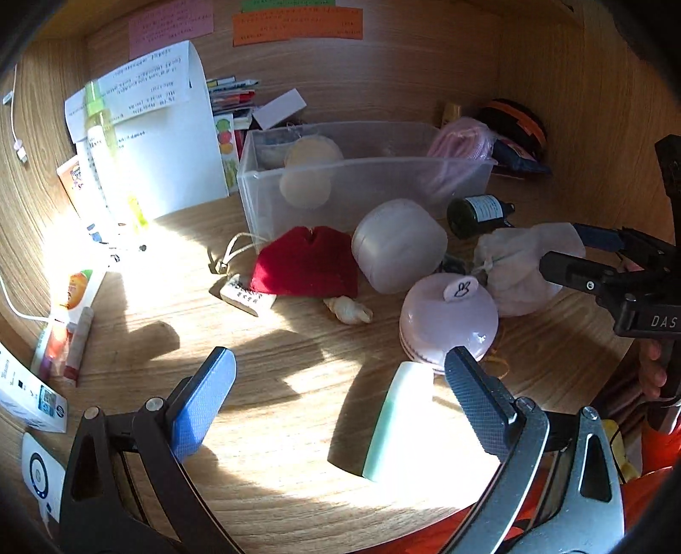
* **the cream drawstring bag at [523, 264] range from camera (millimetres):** 137
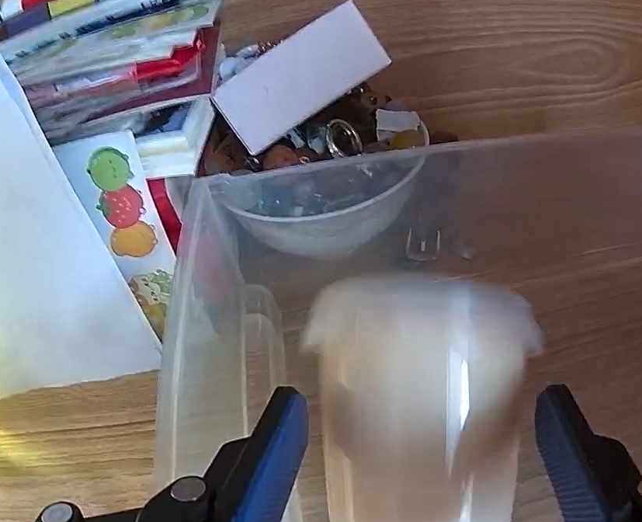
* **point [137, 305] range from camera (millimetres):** 190
